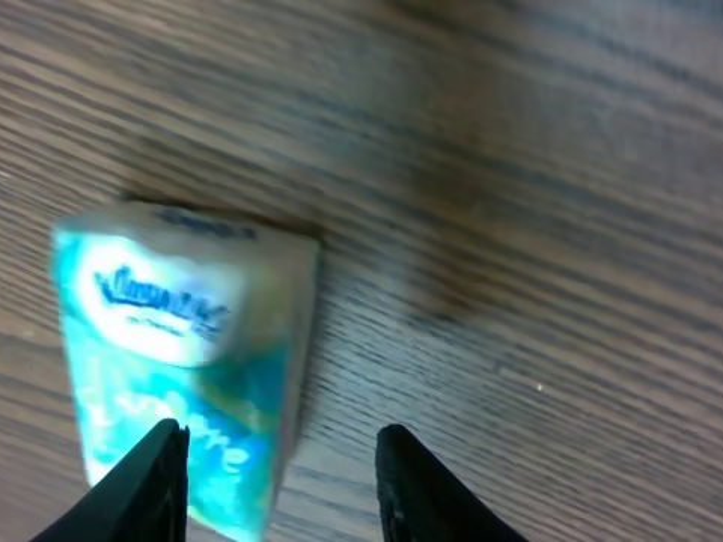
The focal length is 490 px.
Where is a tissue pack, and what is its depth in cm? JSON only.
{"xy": [187, 362], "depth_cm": 9.9}
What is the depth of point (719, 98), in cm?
8.0
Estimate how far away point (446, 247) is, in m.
0.103
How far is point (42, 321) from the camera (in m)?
0.147
